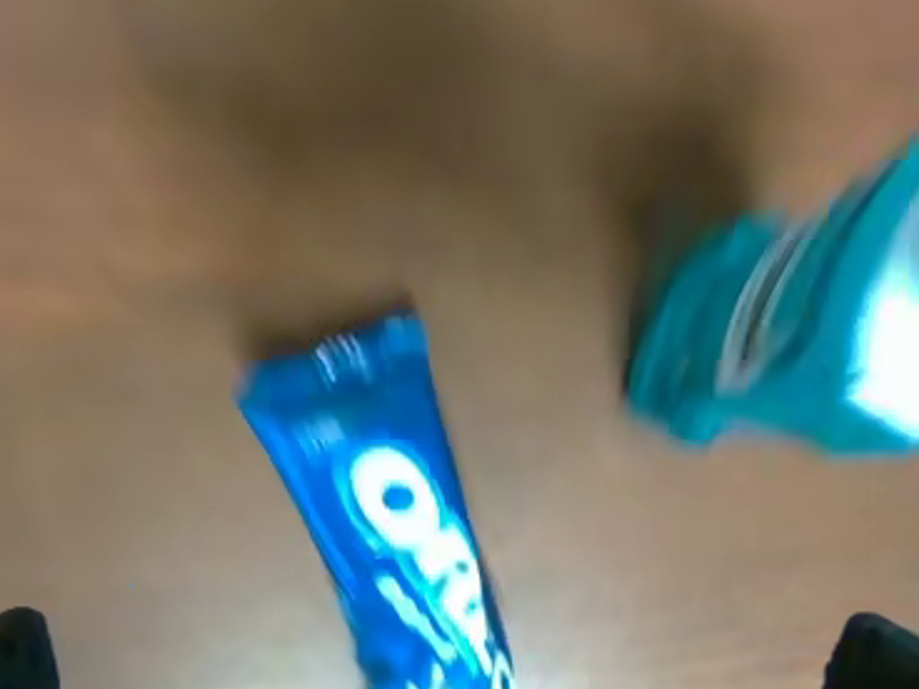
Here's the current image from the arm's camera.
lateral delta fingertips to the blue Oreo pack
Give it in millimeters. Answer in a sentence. For the fingers to line up with the blue Oreo pack, the hand should shift 30 millimeters left.
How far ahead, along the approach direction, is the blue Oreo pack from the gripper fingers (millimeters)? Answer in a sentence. The gripper's remaining advance to be level with the blue Oreo pack is 152 millimeters.
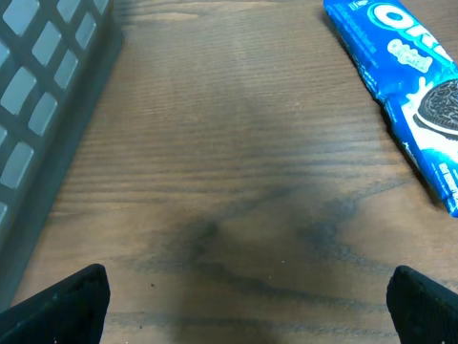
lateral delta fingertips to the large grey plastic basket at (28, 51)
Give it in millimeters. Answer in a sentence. For the fingers to line up with the large grey plastic basket, the hand should shift 119 millimeters left.
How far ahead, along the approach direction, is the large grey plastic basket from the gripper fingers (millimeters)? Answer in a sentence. The gripper's remaining advance to be level with the large grey plastic basket is 110 millimeters.
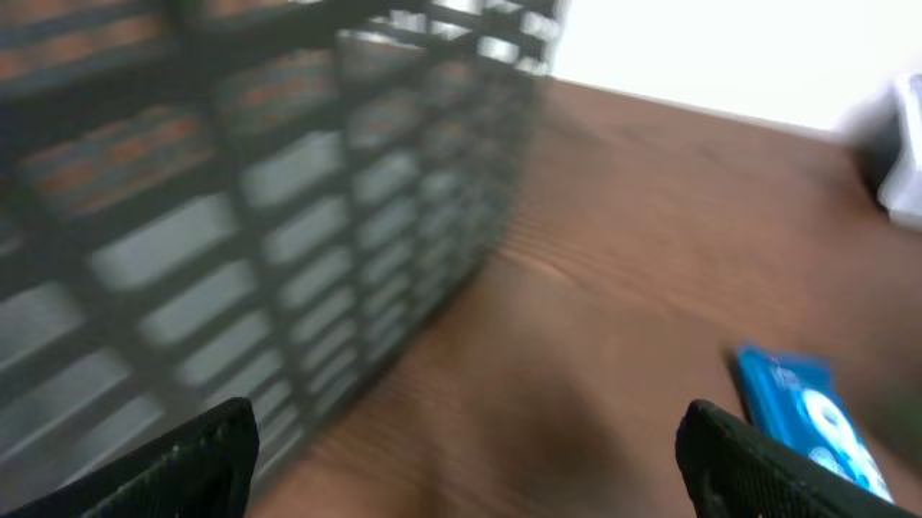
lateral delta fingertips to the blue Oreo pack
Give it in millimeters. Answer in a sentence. For the fingers to line up with the blue Oreo pack, the hand should shift 184 millimeters right.
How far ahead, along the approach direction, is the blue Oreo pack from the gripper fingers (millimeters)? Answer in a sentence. The gripper's remaining advance to be level with the blue Oreo pack is 127 millimeters.
